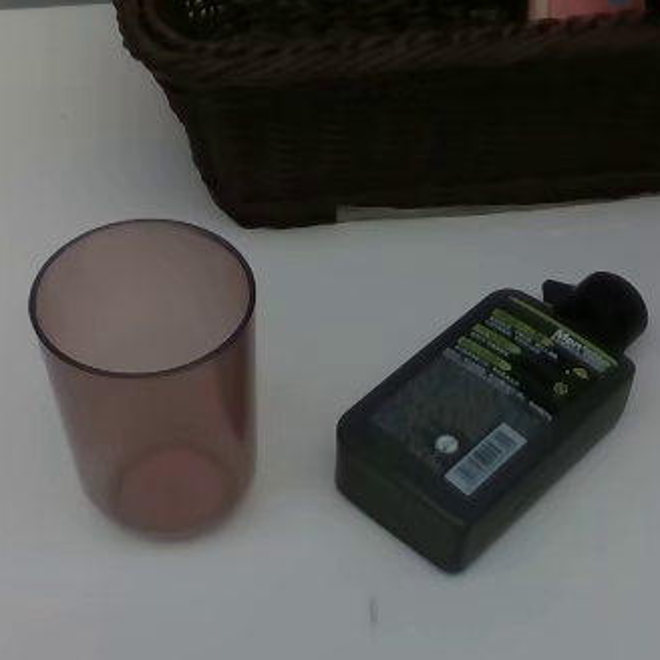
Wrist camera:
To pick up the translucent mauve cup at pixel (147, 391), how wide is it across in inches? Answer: Looks like 2.5 inches.
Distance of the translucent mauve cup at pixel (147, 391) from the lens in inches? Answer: Roughly 14.3 inches from the viewpoint.
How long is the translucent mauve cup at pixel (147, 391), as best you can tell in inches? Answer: I make the translucent mauve cup at pixel (147, 391) about 4.3 inches.
